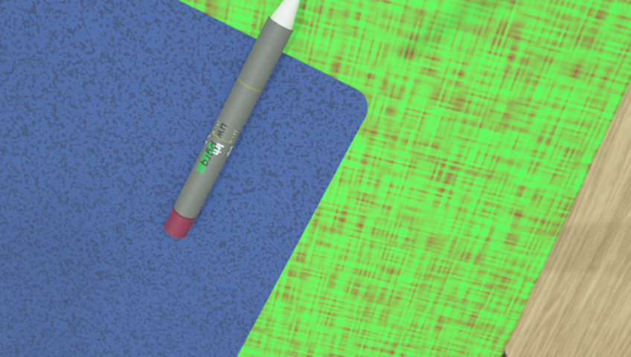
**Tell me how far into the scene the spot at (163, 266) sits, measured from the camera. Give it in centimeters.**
28.1 cm

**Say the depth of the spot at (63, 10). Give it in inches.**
9.2 in

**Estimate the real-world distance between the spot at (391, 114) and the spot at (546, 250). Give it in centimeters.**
11.0 cm

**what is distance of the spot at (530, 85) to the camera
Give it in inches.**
9.2 in

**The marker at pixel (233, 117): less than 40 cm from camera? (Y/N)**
Y

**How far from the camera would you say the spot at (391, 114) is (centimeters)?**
24.3 cm

